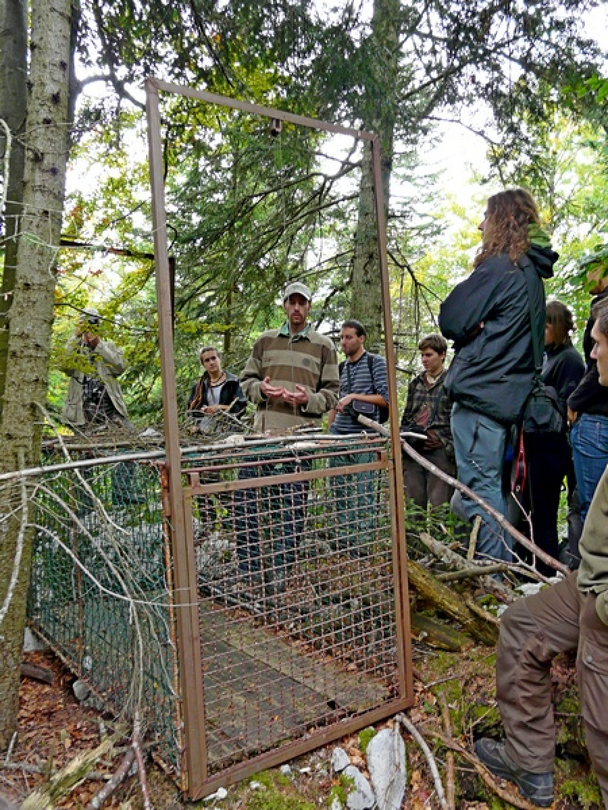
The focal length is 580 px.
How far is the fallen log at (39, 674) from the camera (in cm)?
314.6
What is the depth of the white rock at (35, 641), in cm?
353.5
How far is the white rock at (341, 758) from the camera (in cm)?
250.0
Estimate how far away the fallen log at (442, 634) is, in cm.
325.6
